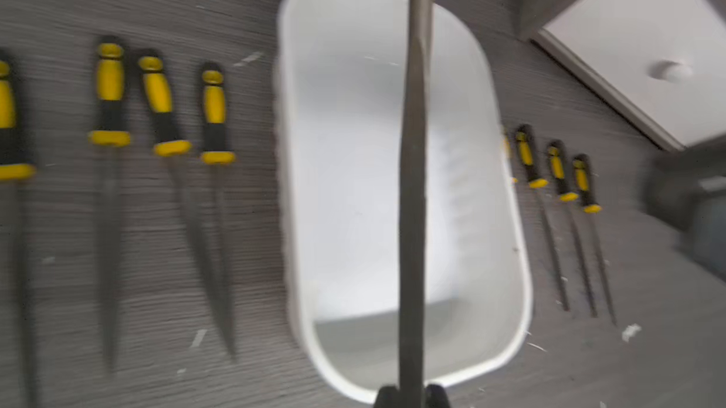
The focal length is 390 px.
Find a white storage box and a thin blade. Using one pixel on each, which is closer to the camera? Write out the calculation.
White storage box: at (343, 18), depth: about 28.7 cm
Thin blade: at (187, 206), depth: about 23.4 cm
Comparison: 23.4 < 28.7
Closer to the camera: thin blade
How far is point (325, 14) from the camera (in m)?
0.277
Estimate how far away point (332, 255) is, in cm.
26.6
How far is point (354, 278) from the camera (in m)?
0.270
